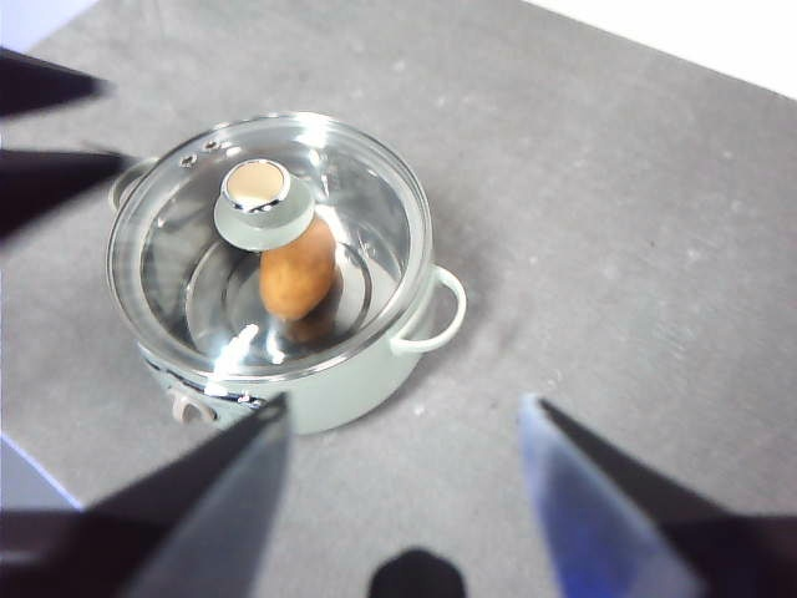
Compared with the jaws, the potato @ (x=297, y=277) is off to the left.
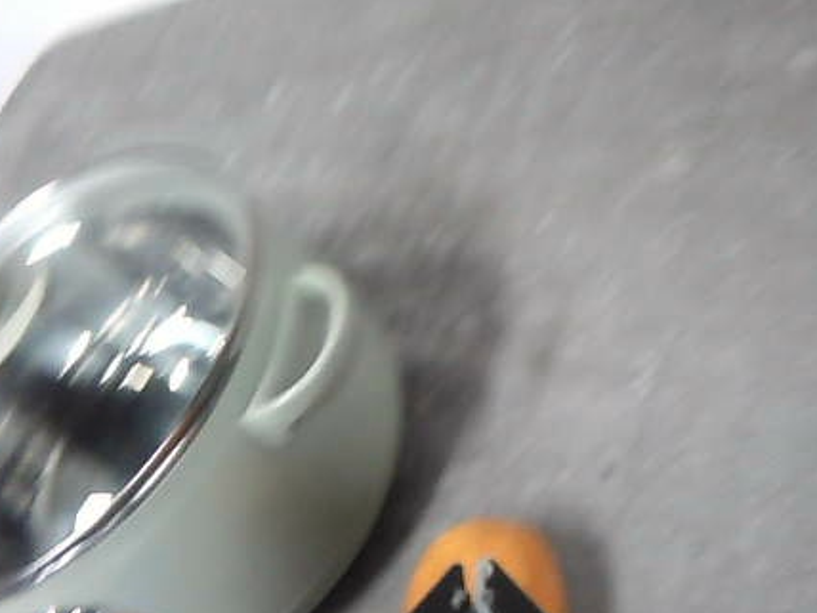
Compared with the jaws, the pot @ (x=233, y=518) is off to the left.
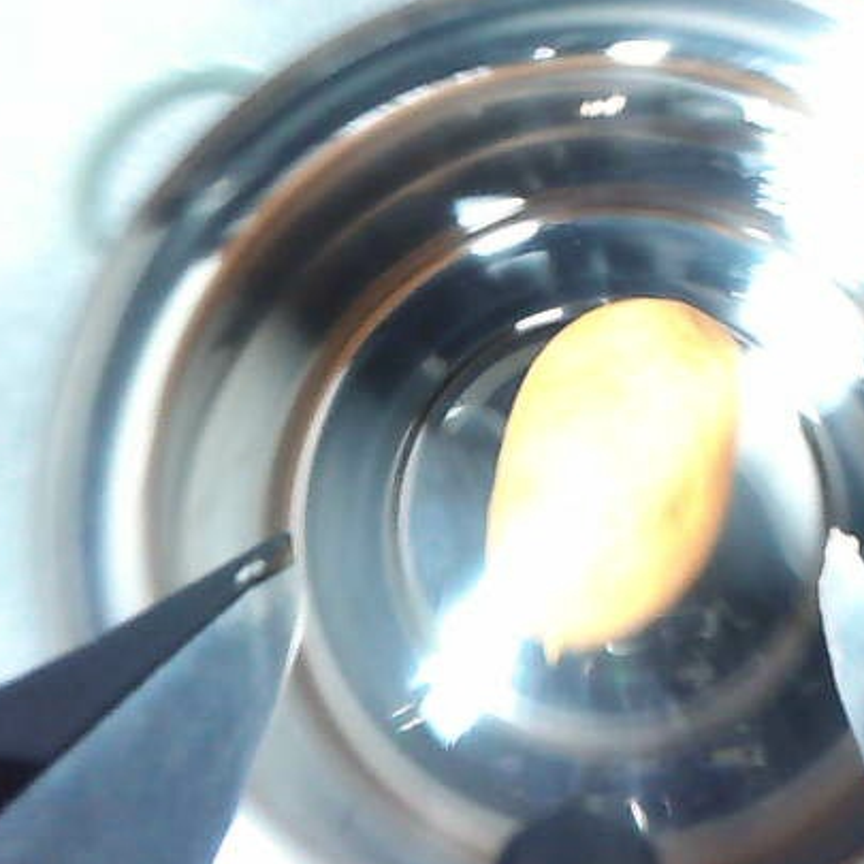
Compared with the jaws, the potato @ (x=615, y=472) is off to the right.
